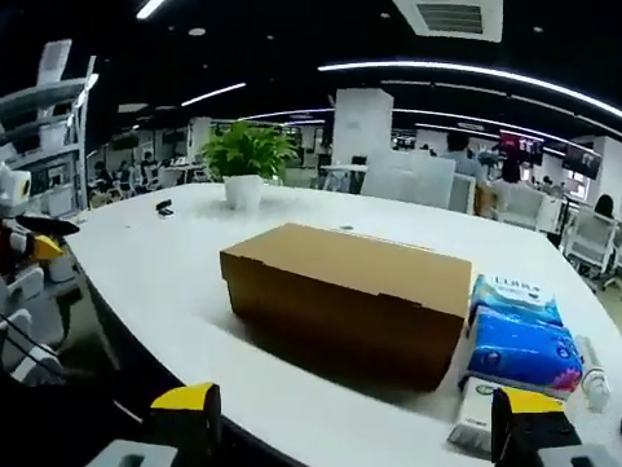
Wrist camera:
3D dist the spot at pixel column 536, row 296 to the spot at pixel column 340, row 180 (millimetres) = 4126
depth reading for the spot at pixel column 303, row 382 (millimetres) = 251
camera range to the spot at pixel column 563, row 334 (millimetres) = 191
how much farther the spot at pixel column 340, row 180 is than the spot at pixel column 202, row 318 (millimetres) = 3926
